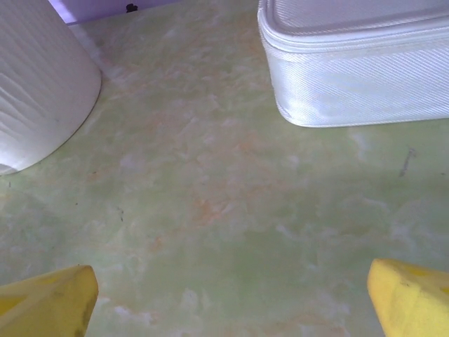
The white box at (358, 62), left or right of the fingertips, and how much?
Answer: Right 3 in
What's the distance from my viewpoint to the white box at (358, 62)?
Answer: 7 in
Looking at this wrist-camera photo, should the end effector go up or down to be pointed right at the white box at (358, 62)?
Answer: Up
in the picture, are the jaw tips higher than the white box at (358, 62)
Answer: No
